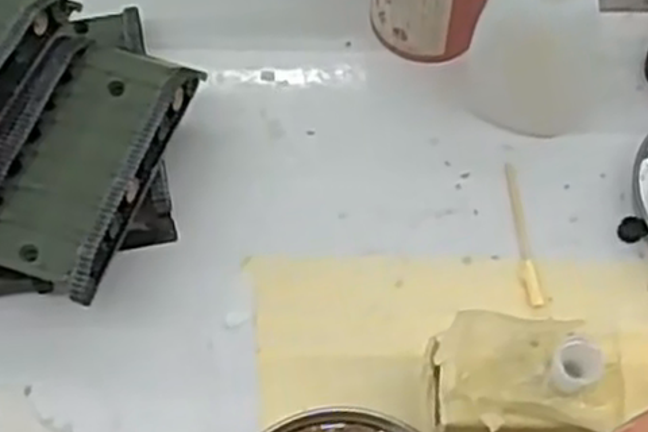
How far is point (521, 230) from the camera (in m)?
0.33
